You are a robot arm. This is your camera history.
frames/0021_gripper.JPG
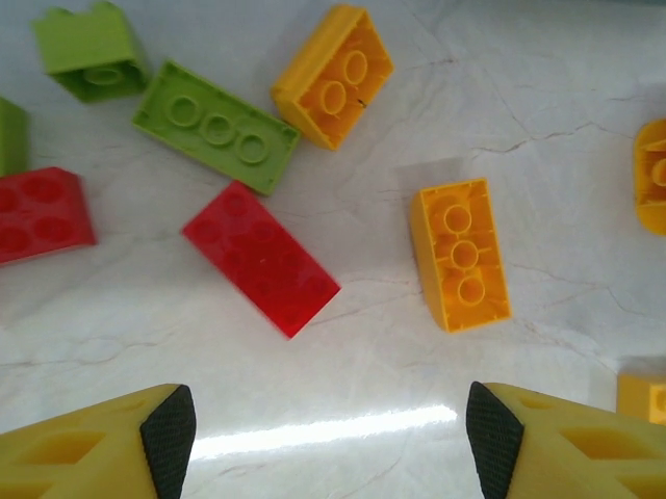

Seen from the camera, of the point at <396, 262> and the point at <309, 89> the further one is the point at <396, 262>.
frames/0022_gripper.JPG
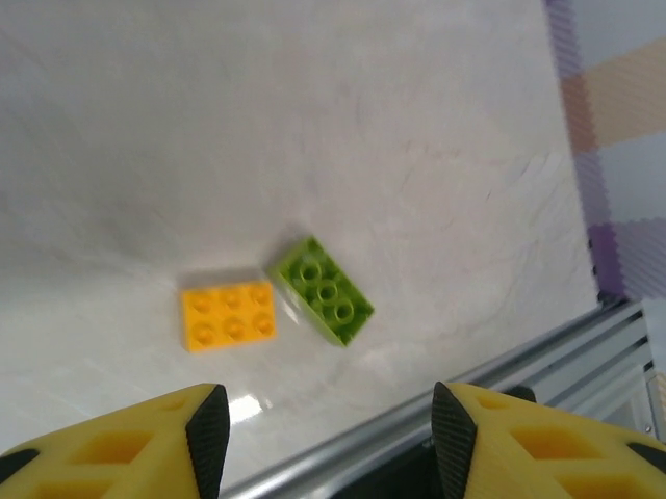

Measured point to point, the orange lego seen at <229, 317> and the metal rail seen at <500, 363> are 9.5 in apart.
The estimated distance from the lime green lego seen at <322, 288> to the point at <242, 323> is 2.1 in.
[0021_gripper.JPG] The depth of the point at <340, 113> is 6.8 in.
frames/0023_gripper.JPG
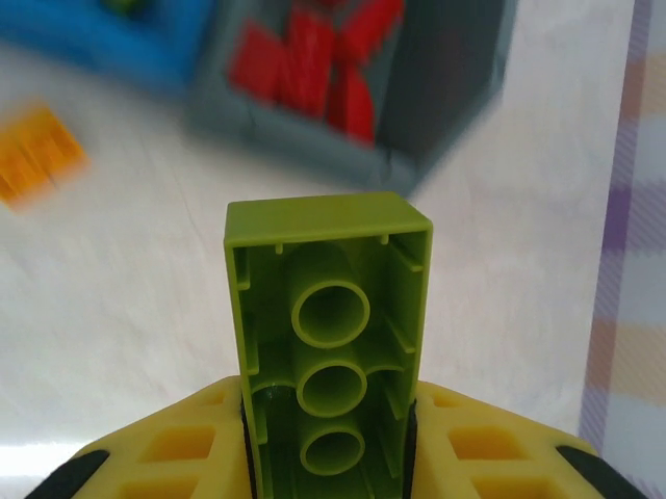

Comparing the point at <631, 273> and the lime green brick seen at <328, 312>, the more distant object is the point at <631, 273>.
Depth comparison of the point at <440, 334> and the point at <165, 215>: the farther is the point at <440, 334>.
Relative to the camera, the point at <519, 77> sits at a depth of 15.9 in.
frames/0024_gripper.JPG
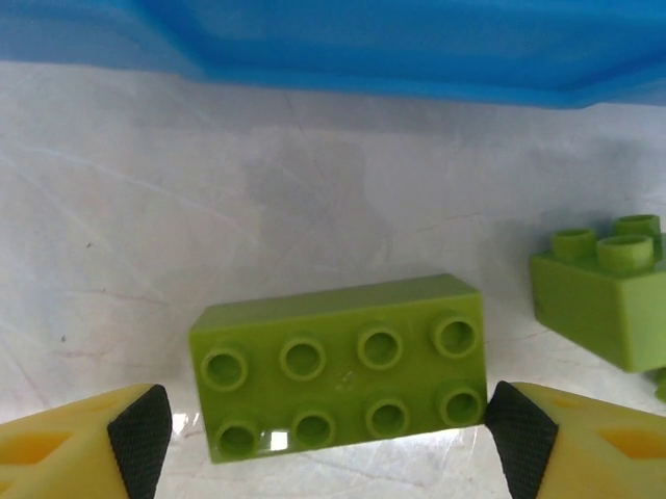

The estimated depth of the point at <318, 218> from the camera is 4.0 in.
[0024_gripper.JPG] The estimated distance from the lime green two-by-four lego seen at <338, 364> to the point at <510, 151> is 2.6 in.
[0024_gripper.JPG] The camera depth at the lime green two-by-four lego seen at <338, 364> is 3.5 in.
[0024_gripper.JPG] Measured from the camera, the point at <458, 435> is 4.4 in away.
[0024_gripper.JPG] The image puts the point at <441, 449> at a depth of 4.5 in.
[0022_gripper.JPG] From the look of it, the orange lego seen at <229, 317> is 8.4 in from the camera.
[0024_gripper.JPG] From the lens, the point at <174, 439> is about 4.3 in away.
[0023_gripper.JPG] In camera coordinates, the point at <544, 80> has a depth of 16.5 in.
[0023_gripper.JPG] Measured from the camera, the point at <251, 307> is 3.1 in away.
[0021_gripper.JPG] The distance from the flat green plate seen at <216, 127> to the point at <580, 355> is 8.3 in.
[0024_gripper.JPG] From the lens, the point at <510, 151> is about 4.0 in away.
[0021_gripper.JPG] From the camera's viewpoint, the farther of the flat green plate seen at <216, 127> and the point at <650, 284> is the point at <650, 284>.
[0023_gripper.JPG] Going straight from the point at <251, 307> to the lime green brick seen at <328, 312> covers 0.6 in.
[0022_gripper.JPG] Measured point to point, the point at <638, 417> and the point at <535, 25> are 16.7 in apart.
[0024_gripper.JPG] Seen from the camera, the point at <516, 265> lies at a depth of 4.2 in.
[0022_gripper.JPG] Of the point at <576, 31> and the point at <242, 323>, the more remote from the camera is the point at <576, 31>.
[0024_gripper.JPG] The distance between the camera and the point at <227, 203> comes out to 3.9 in.
